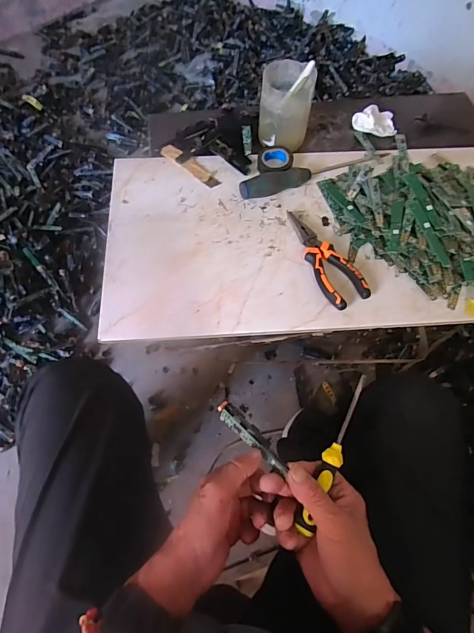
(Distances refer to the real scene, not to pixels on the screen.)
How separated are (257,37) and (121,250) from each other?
1.162m

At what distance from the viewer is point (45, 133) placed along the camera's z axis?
3.731 ft

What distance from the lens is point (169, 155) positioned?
566 millimetres

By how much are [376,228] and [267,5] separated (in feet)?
4.110

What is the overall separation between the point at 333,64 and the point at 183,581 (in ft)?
4.508

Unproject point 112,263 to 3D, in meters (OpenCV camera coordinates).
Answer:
(-0.158, -0.067, 0.491)

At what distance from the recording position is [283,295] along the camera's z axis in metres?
0.485

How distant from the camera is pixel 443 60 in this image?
1.106 metres

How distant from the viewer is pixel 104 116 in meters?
1.174

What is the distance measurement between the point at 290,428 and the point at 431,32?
1145 millimetres

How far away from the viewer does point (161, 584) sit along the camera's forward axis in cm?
30.2

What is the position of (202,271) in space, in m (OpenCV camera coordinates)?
(-0.044, -0.057, 0.493)

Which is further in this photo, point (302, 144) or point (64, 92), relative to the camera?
point (64, 92)

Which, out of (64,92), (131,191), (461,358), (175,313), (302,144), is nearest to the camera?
(175,313)

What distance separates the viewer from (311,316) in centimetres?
47.4

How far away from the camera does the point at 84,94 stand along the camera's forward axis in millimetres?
1202

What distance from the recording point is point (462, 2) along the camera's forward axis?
0.998 metres

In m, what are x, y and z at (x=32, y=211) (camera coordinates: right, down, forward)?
(-0.507, -0.259, 0.960)

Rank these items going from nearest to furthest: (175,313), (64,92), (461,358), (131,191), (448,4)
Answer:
(175,313) → (131,191) → (461,358) → (448,4) → (64,92)

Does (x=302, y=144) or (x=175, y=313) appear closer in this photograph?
(x=175, y=313)

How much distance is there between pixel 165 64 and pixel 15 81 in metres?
0.467

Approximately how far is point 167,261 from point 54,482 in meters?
0.277

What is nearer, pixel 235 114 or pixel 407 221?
pixel 407 221
